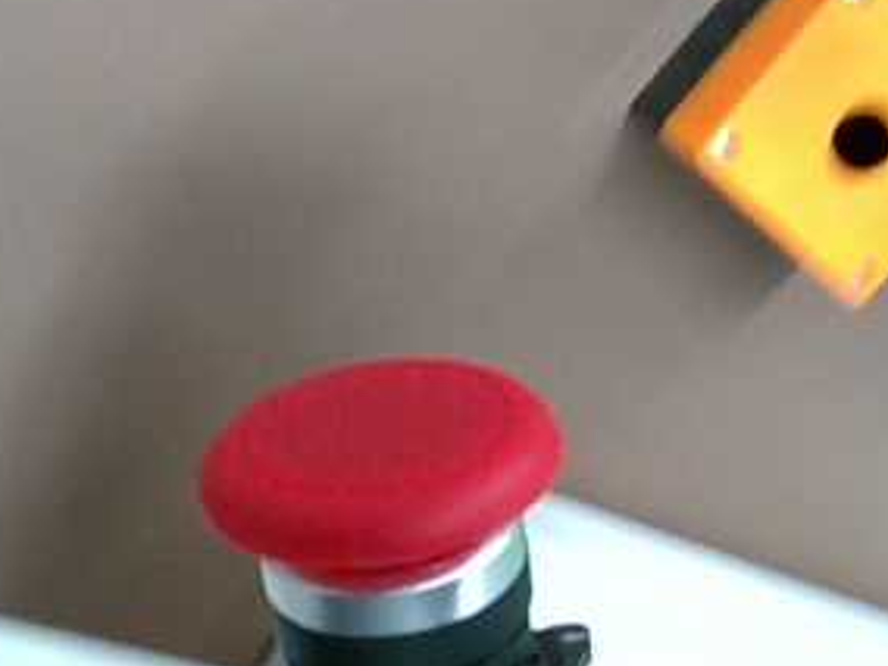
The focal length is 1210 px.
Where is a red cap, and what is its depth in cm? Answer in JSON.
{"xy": [367, 473], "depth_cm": 12.7}
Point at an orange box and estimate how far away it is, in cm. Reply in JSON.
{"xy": [820, 98], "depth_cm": 35.2}
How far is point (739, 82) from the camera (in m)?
0.355
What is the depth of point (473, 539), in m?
0.125
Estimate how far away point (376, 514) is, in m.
0.122
